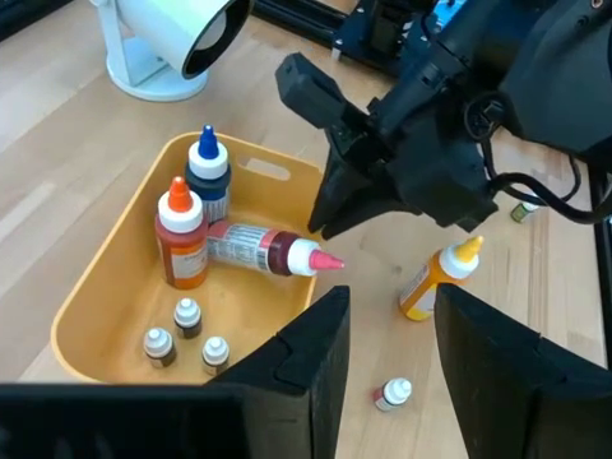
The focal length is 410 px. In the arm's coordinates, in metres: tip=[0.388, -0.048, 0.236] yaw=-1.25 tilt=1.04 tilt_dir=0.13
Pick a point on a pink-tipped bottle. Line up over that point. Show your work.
Pink-tipped bottle: at (267, 247)
Spot straight below the gripper: below the picture
Error right in the picture ≈ -0.024 m
Error up in the picture ≈ 0.134 m
Picture right, in the arm's axes = (cos(yaw), sin(yaw)) = (cos(-1.25), sin(-1.25)) = (0.315, -0.949)
Picture up, in the arm's axes = (-sin(yaw), cos(yaw)) = (0.949, 0.315)
Move = error right · picture right + error up · picture up = -0.024 · (0.315, -0.949) + 0.134 · (0.949, 0.315) = (0.120, 0.065) m
Target = tip + move = (0.388, -0.048) + (0.120, 0.065) = (0.508, 0.017) m
Distance to move = √(0.120² + 0.065²) = 0.136 m
Already lined up (within 0.02 m)? 0.136 ≥ 0.02, so no
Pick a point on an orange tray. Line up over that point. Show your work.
Orange tray: at (94, 300)
Spot straight below the gripper: below the picture
Error right in the picture ≈ -0.124 m
Error up in the picture ≈ 0.073 m
Picture right, in the arm's axes = (cos(yaw), sin(yaw)) = (cos(-1.25), sin(-1.25)) = (0.315, -0.949)
Picture up, in the arm's axes = (-sin(yaw), cos(yaw)) = (0.949, 0.315)
Move = error right · picture right + error up · picture up = -0.124 · (0.315, -0.949) + 0.073 · (0.949, 0.315) = (0.030, 0.141) m
Target = tip + move = (0.388, -0.048) + (0.030, 0.141) = (0.418, 0.093) m
Distance to move = √(0.030² + 0.141²) = 0.144 m
Already lined up (within 0.02 m)? 0.144 ≥ 0.02, so no
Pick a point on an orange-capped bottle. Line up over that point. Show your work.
Orange-capped bottle: at (179, 235)
Spot straight below the gripper: below the picture
Error right in the picture ≈ -0.084 m
Error up in the picture ≈ 0.118 m
Picture right, in the arm's axes = (cos(yaw), sin(yaw)) = (cos(-1.25), sin(-1.25)) = (0.315, -0.949)
Picture up, in the arm's axes = (-sin(yaw), cos(yaw)) = (0.949, 0.315)
Move = error right · picture right + error up · picture up = -0.084 · (0.315, -0.949) + 0.118 · (0.949, 0.315) = (0.086, 0.117) m
Target = tip + move = (0.388, -0.048) + (0.086, 0.117) = (0.474, 0.069) m
Distance to move = √(0.086² + 0.117²) = 0.145 m
Already lined up (within 0.02 m)? 0.145 ≥ 0.02, so no
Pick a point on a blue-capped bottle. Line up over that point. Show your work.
Blue-capped bottle: at (208, 172)
Spot straight below the gripper: below the picture
Error right in the picture ≈ -0.075 m
Error up in the picture ≈ 0.163 m
Picture right, in the arm's axes = (cos(yaw), sin(yaw)) = (cos(-1.25), sin(-1.25)) = (0.315, -0.949)
Picture up, in the arm's axes = (-sin(yaw), cos(yaw)) = (0.949, 0.315)
Move = error right · picture right + error up · picture up = -0.075 · (0.315, -0.949) + 0.163 · (0.949, 0.315) = (0.131, 0.123) m
Target = tip + move = (0.388, -0.048) + (0.131, 0.123) = (0.519, 0.075) m
Distance to move = √(0.131² + 0.123²) = 0.180 m
Already lined up (within 0.02 m)? 0.180 ≥ 0.02, so no
